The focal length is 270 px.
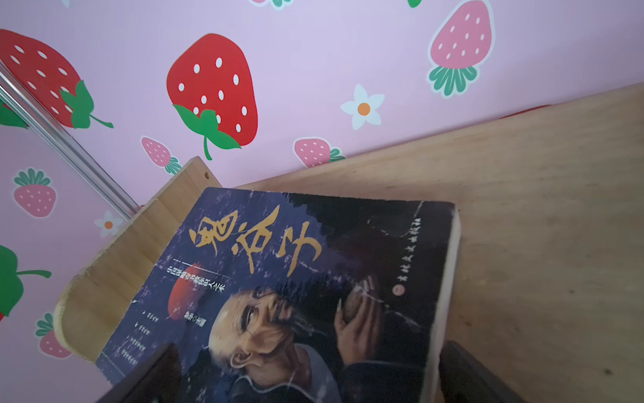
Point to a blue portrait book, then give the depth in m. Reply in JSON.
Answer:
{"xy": [304, 280], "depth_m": 0.161}

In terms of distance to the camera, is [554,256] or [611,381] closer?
[611,381]

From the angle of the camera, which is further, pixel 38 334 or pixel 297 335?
pixel 38 334

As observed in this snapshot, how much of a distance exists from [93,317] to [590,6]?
1.761 feet

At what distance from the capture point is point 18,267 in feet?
1.608

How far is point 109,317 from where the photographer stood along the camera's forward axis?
20.7 cm

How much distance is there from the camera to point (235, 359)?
0.471 ft

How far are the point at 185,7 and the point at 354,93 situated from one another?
0.265 metres

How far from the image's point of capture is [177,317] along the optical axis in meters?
0.178

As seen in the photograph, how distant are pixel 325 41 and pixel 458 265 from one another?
0.326 meters

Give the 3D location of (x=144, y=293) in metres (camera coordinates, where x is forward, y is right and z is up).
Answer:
(0.204, -0.142, -0.068)

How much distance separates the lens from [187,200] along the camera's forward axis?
287mm

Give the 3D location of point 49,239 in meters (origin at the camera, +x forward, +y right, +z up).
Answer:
(0.535, -0.582, -0.076)

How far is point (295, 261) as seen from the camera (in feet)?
0.560

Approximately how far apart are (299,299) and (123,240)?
0.180 metres

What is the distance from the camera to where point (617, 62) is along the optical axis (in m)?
0.313

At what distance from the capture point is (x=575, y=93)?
1.114ft

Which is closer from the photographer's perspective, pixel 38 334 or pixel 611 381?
pixel 611 381
